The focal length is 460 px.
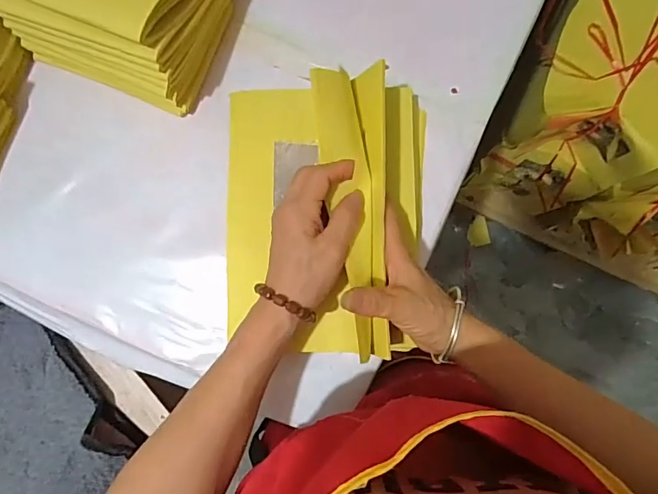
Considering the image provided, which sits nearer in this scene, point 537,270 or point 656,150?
point 656,150

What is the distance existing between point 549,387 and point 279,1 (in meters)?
0.42

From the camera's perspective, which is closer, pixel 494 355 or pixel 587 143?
pixel 494 355

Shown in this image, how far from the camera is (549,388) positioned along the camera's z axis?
12.27 inches

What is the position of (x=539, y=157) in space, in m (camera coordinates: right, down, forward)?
(0.424, -0.180, 0.933)

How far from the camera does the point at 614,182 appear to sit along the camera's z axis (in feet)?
2.80

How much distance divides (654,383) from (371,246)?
4.330ft

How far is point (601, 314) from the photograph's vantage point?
4.267ft

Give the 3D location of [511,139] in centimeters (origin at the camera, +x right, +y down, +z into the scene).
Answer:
(33.6, -19.7, 85.3)

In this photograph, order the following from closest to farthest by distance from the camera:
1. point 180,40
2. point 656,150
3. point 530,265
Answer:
point 180,40 < point 656,150 < point 530,265

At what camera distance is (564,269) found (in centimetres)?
131.5

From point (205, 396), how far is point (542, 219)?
1.11 metres

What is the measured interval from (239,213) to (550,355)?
48.75 inches

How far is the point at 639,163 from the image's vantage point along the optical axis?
0.75 metres

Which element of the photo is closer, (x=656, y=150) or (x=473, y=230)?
(x=656, y=150)

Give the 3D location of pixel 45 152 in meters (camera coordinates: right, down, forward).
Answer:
(-0.276, -0.091, 0.452)

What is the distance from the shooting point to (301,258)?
323 mm

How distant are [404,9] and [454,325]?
31.4 cm

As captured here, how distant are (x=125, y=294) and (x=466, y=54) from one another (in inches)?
15.71

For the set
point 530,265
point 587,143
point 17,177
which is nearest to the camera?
point 17,177

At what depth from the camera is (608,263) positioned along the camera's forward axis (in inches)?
47.32

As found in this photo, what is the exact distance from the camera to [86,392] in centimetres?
61.4

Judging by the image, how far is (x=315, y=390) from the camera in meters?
0.42
